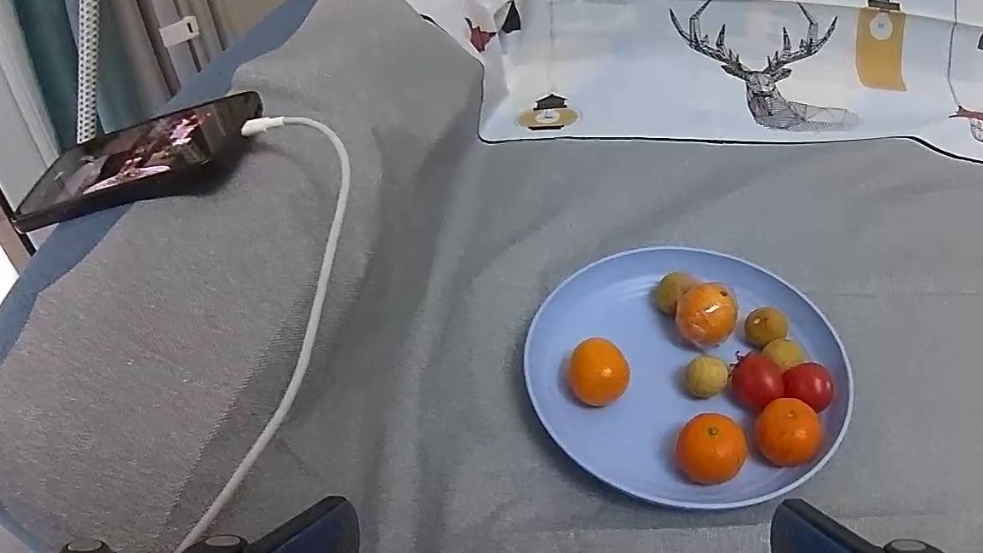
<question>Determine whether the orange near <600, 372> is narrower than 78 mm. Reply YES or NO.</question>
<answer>YES</answer>
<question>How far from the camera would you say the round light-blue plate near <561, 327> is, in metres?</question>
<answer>Close to 0.395 m.</answer>
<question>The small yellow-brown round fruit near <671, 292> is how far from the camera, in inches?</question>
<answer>The small yellow-brown round fruit near <671, 292> sits about 15.8 in away.</answer>
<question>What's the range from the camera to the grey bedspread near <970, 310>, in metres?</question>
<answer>The grey bedspread near <970, 310> sits about 0.414 m away.</answer>
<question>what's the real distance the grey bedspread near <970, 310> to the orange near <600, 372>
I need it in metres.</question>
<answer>I get 0.298 m.</answer>
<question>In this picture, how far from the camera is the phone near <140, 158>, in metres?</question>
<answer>Around 0.260 m.</answer>
